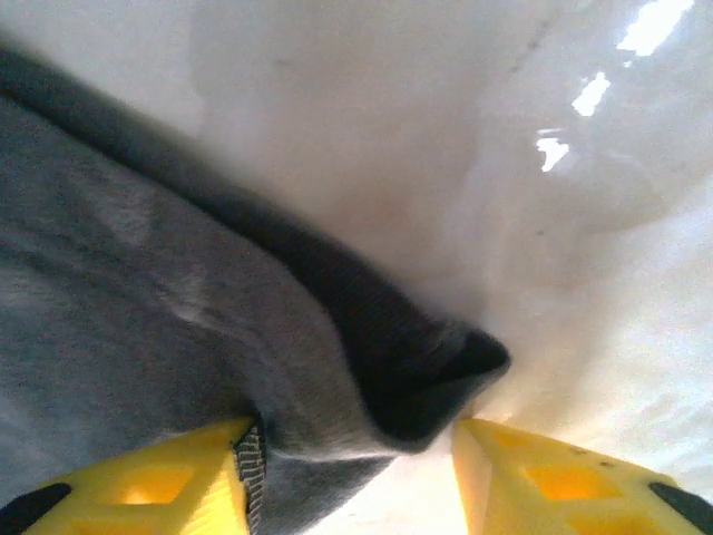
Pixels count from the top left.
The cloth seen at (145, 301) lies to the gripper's left.
